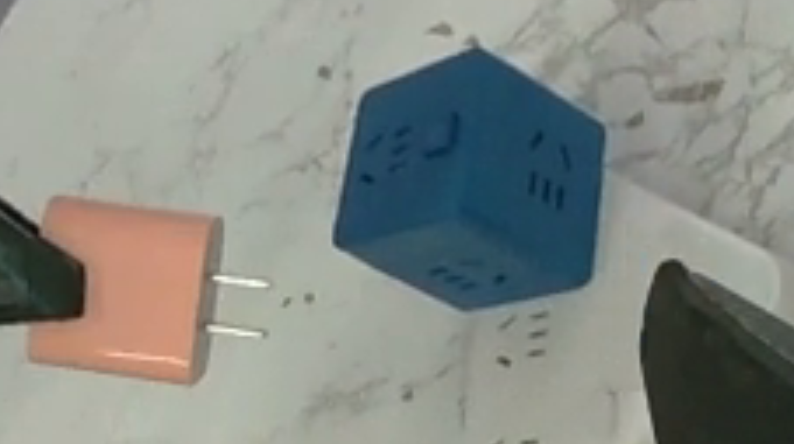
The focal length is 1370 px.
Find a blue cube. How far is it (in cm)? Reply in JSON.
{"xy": [473, 166], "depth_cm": 40.6}
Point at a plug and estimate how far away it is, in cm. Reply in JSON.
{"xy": [148, 260], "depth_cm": 33.4}
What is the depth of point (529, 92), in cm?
42.7
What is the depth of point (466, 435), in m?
0.44
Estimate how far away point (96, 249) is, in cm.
33.5
